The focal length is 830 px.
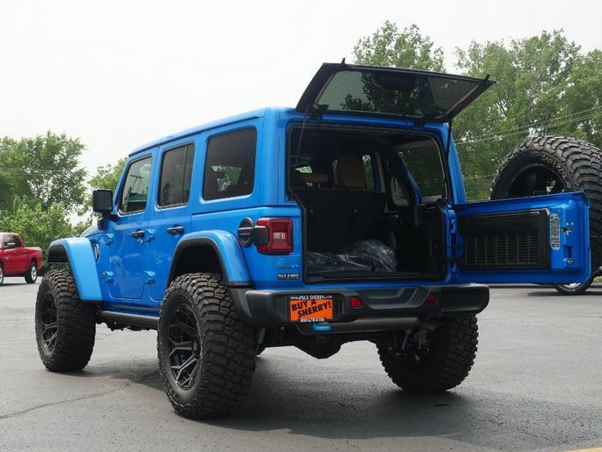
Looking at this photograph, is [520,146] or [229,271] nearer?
[229,271]

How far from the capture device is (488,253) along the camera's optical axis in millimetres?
6027

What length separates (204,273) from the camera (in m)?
6.00

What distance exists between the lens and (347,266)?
20.9ft

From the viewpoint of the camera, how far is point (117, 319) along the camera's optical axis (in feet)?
24.6

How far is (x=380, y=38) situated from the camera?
62.7 m

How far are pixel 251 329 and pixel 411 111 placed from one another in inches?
79.1

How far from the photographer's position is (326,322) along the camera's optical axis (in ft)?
17.8

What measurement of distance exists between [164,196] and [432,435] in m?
3.01

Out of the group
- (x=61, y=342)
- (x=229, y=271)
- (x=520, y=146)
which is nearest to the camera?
(x=229, y=271)

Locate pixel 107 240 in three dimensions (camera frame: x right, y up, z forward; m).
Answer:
(-1.80, -0.14, 7.75)

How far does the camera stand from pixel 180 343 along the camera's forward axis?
6080mm

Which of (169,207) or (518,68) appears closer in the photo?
(169,207)

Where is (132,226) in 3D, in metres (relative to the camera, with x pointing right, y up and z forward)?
(-1.47, -0.01, 7.31)

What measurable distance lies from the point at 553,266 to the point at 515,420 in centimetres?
111

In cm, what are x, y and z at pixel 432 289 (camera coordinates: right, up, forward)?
(92, -45, 581)

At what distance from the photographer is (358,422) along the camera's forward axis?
5.73 metres

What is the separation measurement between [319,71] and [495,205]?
64.2 inches

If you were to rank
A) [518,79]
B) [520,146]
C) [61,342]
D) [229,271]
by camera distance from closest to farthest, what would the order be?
[229,271] → [520,146] → [61,342] → [518,79]

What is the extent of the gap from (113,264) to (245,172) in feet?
7.58

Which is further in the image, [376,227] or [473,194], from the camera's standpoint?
[473,194]

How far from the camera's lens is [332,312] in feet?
17.8

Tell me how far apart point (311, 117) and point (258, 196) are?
0.69 meters
